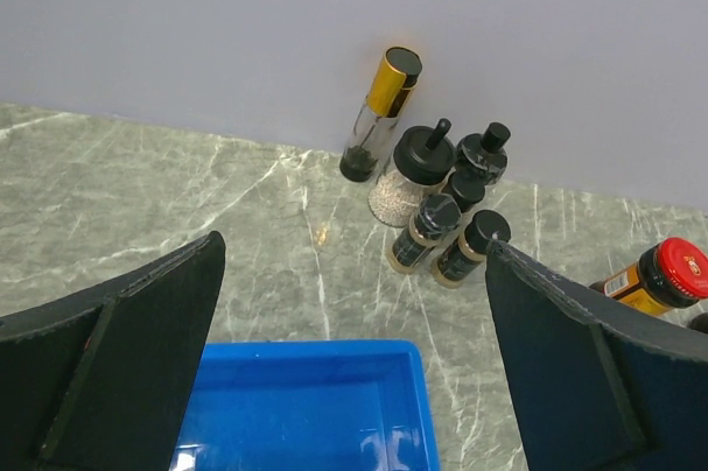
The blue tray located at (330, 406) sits 30.2 centimetres from the gripper's fingertips.
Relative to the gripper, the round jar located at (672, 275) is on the right.
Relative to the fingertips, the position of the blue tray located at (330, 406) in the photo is lower.
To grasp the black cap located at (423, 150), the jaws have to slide right.
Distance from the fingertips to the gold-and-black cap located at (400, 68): 31.3 centimetres.
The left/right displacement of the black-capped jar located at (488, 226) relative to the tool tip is 11.6 centimetres right.
